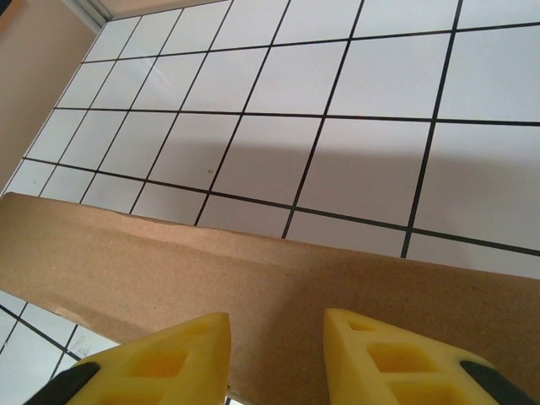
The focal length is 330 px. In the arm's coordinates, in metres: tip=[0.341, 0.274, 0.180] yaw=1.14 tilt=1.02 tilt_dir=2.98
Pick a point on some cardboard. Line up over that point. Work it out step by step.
Cardboard: at (128, 278)
Where the gripper would land: (284, 331)
Offset right in the image ≈ -0.066 m
Offset up in the image ≈ 0.025 m
Image right, in the arm's axes = (cos(yaw), sin(yaw)) = (cos(1.14), sin(1.14)) = (0.418, 0.909)
Image up, in the arm's axes = (-sin(yaw), cos(yaw)) = (-0.909, 0.418)
Move = offset right * image right + offset up * image up = -0.066 * (0.418, 0.909) + 0.025 * (-0.909, 0.418) = (-0.050, -0.050) m
Target = tip + move = (0.341, 0.274) + (-0.050, -0.050) = (0.291, 0.224) m
Distance to move = sqrt((-0.050)^2 + (-0.050)^2) = 0.071 m
Lined up already (within 0.02 m)? 0.071 >= 0.02, so no
